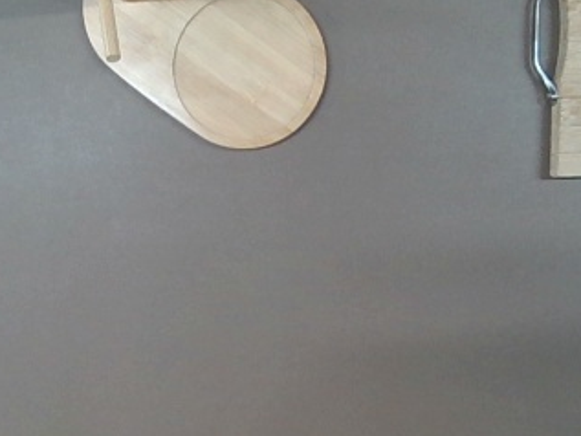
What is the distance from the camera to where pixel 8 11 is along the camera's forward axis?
1.995ft

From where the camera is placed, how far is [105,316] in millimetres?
623

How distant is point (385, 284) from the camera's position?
63.5 cm

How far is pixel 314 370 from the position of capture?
2.084 ft

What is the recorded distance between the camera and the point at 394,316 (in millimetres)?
636

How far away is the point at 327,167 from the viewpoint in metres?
0.628

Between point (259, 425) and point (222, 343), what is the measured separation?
0.084 meters

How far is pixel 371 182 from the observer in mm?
630

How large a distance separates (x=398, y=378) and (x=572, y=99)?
0.275 meters

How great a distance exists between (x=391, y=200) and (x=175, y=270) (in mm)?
198

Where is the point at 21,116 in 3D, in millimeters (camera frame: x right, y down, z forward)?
(-236, -89, 612)

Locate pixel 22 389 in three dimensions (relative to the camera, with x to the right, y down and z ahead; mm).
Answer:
(-246, 157, 623)

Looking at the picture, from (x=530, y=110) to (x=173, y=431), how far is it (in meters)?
0.420

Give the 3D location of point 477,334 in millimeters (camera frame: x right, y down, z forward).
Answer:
(164, 104, 641)

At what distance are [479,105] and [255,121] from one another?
19.0 cm

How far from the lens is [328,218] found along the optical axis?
63.0 cm

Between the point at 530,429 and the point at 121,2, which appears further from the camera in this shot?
the point at 530,429

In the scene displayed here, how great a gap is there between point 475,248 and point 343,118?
161 millimetres

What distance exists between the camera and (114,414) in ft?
2.060
